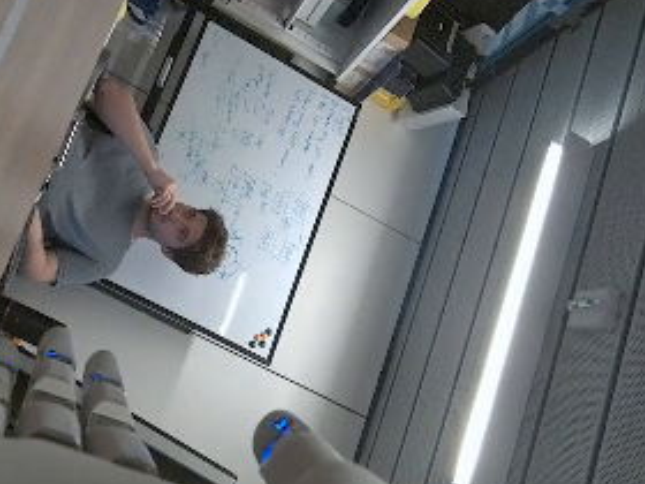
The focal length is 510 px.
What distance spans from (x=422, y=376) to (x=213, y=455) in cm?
96.1

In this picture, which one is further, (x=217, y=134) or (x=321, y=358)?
(x=321, y=358)

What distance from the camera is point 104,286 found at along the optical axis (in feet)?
6.082

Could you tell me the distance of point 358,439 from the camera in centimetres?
251.0

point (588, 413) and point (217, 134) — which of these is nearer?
point (588, 413)

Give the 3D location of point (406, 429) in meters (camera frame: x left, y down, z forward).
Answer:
(-0.337, 0.745, 2.319)

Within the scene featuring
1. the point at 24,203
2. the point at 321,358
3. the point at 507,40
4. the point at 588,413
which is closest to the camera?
the point at 24,203

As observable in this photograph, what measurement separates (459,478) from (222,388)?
948mm

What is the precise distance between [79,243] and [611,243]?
1704 mm

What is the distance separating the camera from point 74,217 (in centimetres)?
144.2

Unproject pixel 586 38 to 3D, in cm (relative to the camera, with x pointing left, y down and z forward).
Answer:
(-97.5, -72.4, 262.0)

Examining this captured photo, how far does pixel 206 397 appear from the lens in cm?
216.8

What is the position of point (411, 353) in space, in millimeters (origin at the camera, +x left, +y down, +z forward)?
(-375, 482, 2537)

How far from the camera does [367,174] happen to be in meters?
2.792

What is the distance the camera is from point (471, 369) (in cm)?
222.0

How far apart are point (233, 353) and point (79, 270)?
90.5 cm

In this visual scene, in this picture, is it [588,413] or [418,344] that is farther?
[418,344]

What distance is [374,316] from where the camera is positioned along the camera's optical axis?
2659mm

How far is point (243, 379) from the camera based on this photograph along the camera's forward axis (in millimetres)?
2268

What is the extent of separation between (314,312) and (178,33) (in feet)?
4.277

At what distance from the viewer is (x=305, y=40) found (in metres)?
2.552

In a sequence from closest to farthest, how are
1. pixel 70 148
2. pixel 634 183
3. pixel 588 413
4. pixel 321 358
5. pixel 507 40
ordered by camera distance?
pixel 70 148 → pixel 588 413 → pixel 634 183 → pixel 321 358 → pixel 507 40

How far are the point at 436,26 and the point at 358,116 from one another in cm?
46.1
